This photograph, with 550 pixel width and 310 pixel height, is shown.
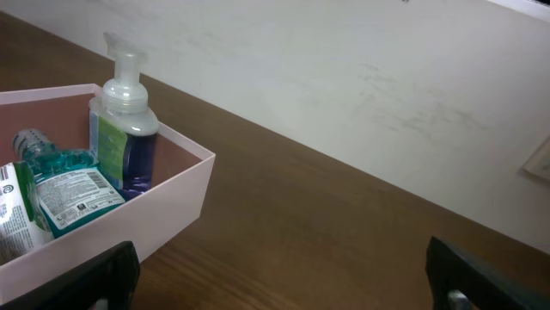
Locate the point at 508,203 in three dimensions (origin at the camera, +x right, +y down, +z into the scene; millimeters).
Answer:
(485, 102, 568)

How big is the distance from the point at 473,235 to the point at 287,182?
392 millimetres

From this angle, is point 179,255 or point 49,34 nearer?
point 179,255

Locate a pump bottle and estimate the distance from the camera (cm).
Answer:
[125, 107], 27.7 cm

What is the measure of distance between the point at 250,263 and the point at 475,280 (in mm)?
264

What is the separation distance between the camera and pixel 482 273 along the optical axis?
0.069 m

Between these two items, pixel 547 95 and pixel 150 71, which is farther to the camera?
pixel 150 71

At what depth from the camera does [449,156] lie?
1.850 feet

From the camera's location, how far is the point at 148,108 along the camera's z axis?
0.983 feet

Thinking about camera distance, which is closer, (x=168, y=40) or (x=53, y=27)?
(x=168, y=40)

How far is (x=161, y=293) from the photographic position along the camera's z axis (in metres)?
0.248

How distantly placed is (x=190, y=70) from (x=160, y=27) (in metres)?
0.115

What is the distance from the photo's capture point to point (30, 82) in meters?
0.481

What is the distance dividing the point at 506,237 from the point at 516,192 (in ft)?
0.339

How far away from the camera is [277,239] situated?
35.3cm

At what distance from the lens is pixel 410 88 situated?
1.758 feet

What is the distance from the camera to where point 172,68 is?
666 mm

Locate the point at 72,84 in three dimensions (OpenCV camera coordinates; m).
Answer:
(-0.382, -0.132, 0.528)
